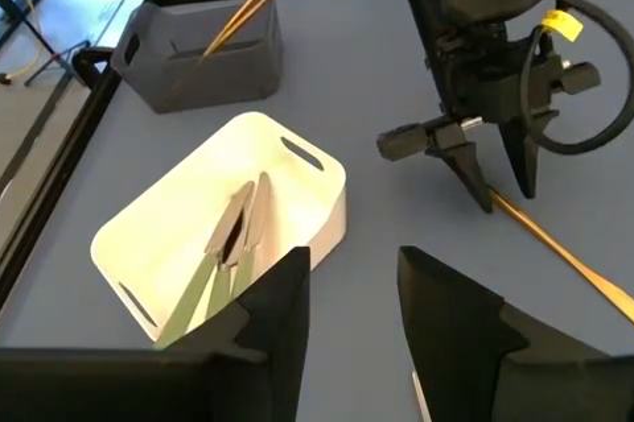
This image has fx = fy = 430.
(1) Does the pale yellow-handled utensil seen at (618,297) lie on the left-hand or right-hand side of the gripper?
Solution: Right.
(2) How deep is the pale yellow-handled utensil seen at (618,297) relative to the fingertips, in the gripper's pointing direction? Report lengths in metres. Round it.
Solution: 0.18 metres.
